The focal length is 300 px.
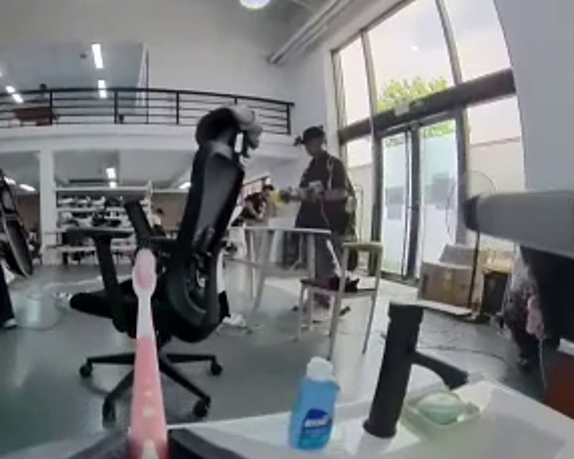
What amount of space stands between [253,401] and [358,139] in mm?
5696

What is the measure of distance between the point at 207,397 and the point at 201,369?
0.395 m

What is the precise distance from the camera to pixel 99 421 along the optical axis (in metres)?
0.793

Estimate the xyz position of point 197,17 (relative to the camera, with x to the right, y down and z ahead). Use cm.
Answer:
(-151.1, -475.1, 607.2)

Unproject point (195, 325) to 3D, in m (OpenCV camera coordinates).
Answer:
(-0.295, 0.329, 0.973)

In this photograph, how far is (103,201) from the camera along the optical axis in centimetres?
545.9

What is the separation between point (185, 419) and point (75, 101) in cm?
653.9

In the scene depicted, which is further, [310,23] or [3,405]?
[310,23]

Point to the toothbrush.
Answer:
(143,421)

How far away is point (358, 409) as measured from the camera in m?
0.412

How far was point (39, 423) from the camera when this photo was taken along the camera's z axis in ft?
2.182

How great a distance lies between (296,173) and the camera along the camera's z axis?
23.985 feet

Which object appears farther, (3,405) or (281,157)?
(281,157)

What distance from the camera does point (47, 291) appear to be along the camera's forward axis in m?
2.506

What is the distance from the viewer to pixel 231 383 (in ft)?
4.253

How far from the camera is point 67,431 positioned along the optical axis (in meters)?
0.683

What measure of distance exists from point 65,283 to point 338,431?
385.1 cm

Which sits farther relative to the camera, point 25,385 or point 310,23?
point 310,23
